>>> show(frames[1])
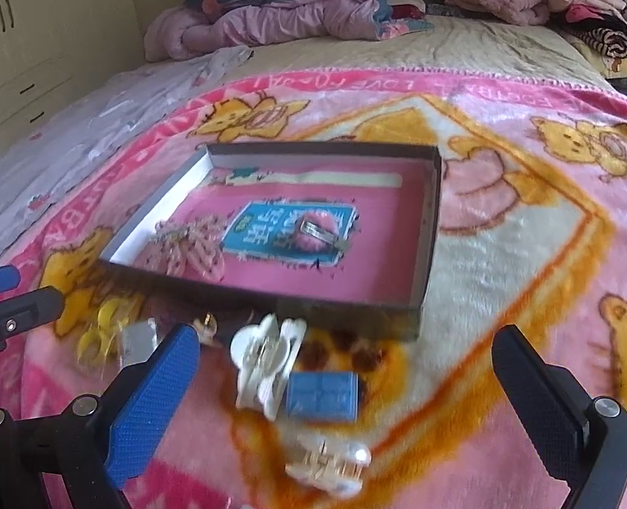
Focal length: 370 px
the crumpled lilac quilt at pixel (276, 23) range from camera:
122.7 cm
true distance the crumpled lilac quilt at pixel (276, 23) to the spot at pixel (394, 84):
85.5 cm
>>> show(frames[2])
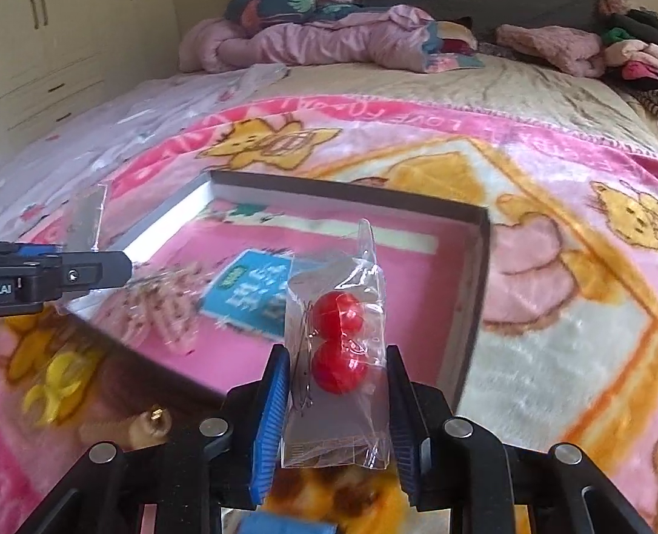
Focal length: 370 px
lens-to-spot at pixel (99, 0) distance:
162.2 cm
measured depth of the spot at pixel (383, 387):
11.0 cm
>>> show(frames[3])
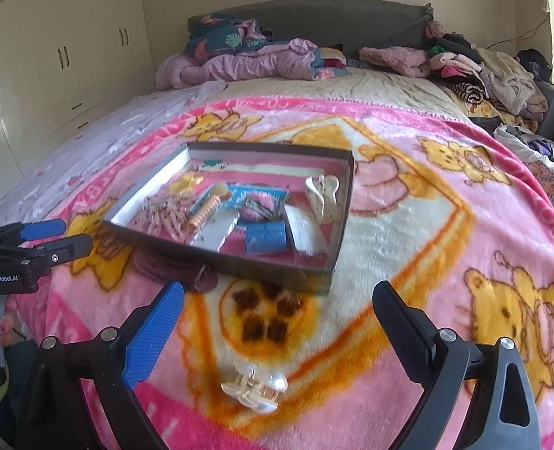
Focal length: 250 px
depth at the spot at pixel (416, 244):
24.5 cm
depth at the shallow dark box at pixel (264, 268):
21.4 cm
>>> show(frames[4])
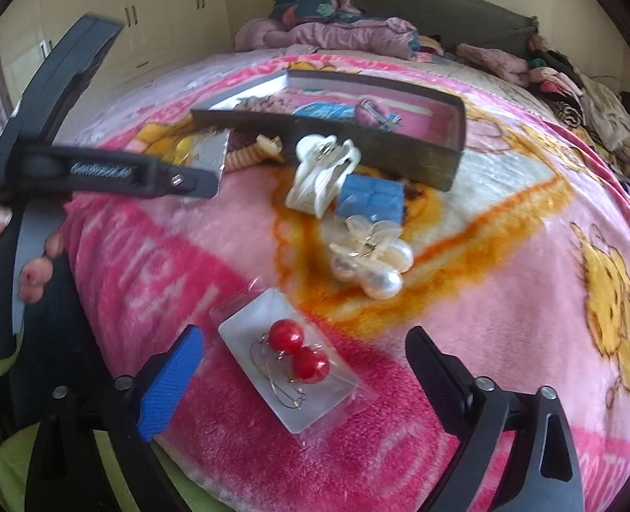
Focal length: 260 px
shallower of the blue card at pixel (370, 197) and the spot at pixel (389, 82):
The blue card at pixel (370, 197)
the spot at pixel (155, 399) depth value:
6.5 cm
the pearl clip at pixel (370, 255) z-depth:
13.5 cm
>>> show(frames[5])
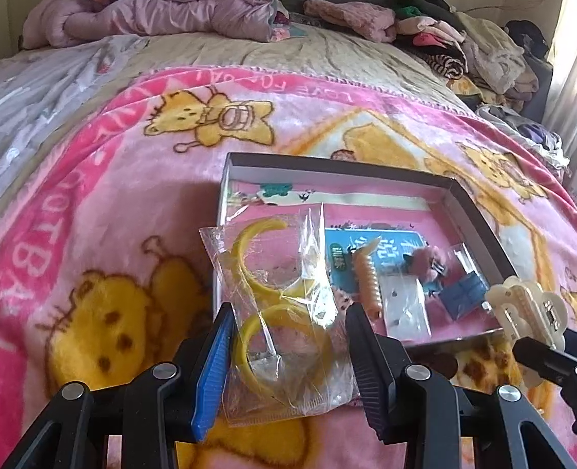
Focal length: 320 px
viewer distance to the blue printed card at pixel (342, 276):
28.5 cm
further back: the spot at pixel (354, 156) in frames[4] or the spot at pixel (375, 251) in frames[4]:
The spot at pixel (354, 156) in frames[4]
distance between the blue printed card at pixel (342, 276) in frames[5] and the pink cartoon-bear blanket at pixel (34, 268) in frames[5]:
30.2 cm
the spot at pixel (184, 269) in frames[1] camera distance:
32.4 cm
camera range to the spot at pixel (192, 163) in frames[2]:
52.2 cm
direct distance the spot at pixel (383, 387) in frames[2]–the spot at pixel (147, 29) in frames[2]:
300.2 cm
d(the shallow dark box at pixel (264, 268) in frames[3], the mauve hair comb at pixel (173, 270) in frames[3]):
10.8 cm
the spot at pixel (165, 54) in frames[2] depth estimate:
234.5 cm
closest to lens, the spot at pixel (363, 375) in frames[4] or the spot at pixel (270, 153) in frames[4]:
The spot at pixel (363, 375) in frames[4]
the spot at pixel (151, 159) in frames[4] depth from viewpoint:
10.0 cm
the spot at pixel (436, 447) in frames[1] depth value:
19.6 cm
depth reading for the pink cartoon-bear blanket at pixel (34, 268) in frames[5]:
23.4 cm
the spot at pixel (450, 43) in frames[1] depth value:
94.9 cm
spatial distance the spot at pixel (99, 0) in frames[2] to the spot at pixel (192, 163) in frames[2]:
233.9 cm
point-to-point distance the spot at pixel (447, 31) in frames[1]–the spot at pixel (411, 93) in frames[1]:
77.6 cm
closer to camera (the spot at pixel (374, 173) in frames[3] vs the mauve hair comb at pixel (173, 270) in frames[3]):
The mauve hair comb at pixel (173, 270) in frames[3]
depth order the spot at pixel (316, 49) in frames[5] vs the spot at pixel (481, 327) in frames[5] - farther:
The spot at pixel (316, 49) in frames[5]
